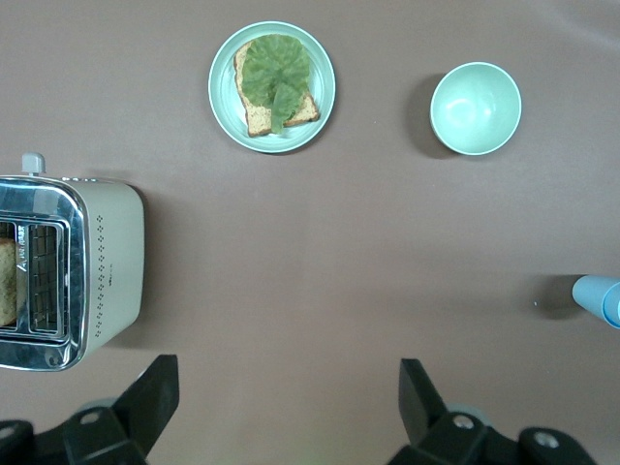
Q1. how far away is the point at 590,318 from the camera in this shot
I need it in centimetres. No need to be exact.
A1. Around 65 cm

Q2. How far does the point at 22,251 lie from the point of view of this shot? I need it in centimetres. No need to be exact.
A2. Around 46 cm

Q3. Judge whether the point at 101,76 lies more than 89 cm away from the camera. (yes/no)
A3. No

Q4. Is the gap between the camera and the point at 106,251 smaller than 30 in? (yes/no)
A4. Yes

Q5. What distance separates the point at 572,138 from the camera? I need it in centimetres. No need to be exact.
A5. Around 61 cm

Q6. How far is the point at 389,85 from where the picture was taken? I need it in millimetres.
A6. Around 605 mm

